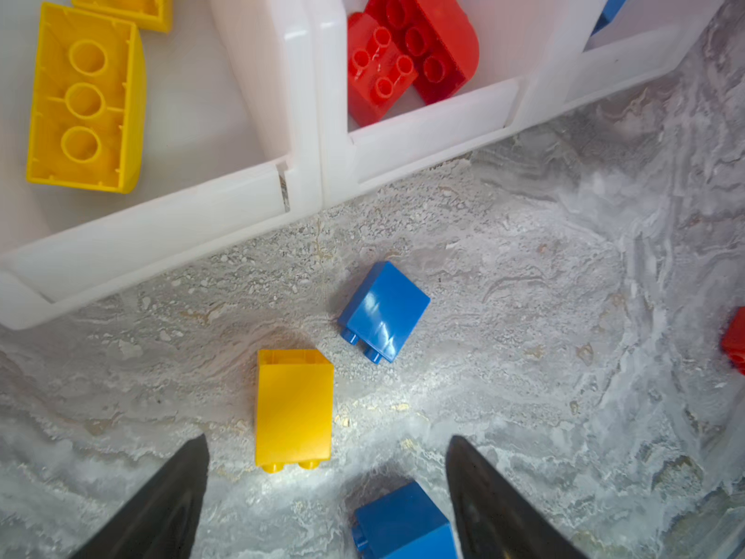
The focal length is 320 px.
On which side of the gripper does the blue brick at (384, 310) appear in the picture, right or left? Right
Does the yellow brick at (294, 406) lie within 1.1 cm of the gripper's aim line? No
If the yellow brick at (294, 406) is your reference, is the blue brick at (384, 310) up or down in this image? Up
